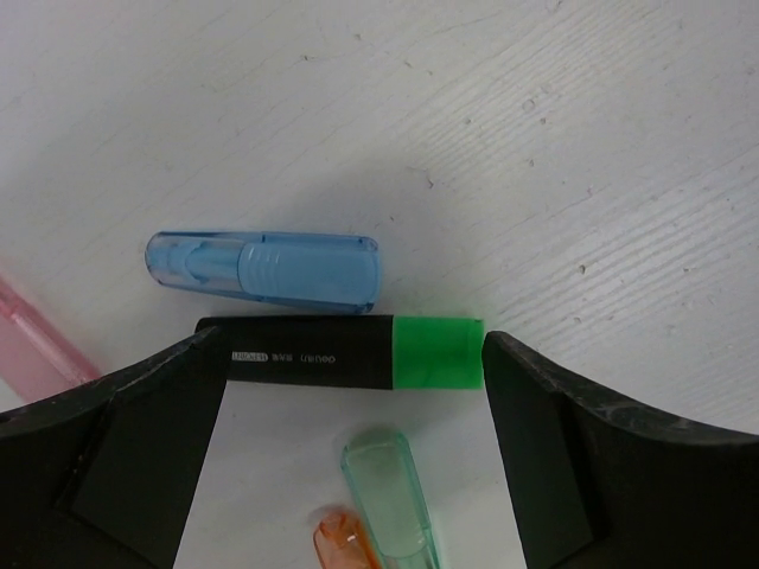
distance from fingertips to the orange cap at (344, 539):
3.6 inches
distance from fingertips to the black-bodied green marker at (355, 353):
0.5 inches
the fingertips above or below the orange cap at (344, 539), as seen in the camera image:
above
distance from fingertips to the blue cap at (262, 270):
1.6 inches
